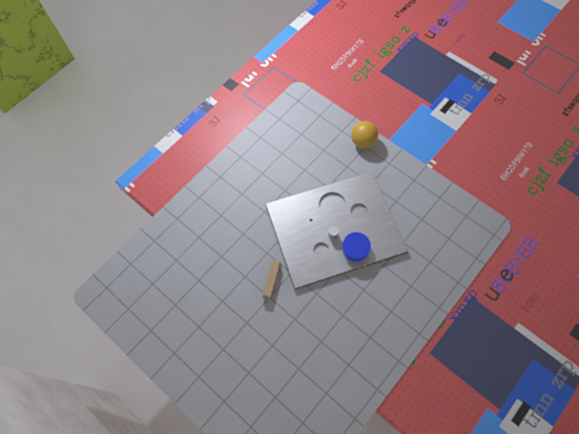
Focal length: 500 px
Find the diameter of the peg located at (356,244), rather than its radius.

approximately 1.6 inches

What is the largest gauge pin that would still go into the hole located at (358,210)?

approximately 1.0 inches

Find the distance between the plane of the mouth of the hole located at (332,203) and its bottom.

approximately 0.2 inches

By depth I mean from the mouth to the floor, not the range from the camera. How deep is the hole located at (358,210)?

approximately 0.2 inches

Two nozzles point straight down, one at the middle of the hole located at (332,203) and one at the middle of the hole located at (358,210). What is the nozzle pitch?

approximately 1.6 inches

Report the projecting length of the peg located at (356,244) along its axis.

approximately 0.6 inches

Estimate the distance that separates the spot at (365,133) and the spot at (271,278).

approximately 10.4 inches

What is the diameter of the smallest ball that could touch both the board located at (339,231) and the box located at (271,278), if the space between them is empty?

approximately 0.3 inches

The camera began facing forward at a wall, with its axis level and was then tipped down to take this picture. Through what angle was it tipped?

approximately 66 degrees

